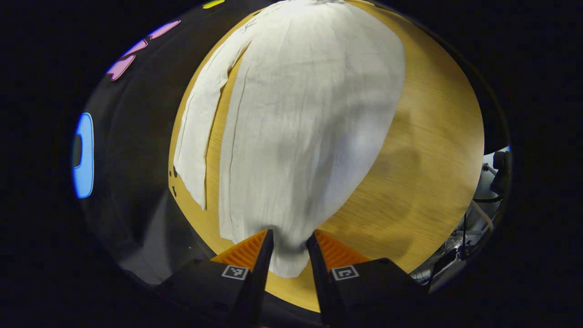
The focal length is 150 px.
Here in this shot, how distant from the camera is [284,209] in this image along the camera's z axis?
0.134 m

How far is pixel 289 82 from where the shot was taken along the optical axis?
130mm

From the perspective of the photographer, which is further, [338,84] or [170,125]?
[170,125]

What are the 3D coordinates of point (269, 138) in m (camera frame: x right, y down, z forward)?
(-0.022, -0.033, 0.144)

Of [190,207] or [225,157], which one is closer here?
[225,157]

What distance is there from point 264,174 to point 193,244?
63.9cm

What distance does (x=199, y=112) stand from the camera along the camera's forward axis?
243 millimetres

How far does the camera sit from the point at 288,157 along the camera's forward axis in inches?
5.21

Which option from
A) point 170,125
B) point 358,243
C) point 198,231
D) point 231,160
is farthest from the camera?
point 170,125

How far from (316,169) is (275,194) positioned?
5.1 cm

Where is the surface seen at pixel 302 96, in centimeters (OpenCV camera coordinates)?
(1.0, -7.6, 12.3)

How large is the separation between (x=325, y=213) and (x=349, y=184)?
0.118 feet

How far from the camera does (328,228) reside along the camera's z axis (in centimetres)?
12.0

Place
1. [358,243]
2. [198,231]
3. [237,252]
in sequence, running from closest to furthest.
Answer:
[237,252], [358,243], [198,231]

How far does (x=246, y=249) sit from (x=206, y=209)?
20.3 centimetres

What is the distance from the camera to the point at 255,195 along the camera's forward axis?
0.512 ft

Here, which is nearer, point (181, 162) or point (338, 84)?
point (338, 84)

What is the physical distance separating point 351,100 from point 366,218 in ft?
0.363

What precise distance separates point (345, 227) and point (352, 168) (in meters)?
0.058

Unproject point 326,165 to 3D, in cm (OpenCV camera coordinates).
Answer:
(2.8, -0.2, 11.5)

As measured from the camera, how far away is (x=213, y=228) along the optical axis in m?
0.231

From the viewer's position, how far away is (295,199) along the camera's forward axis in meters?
0.129

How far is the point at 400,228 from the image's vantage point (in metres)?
0.085
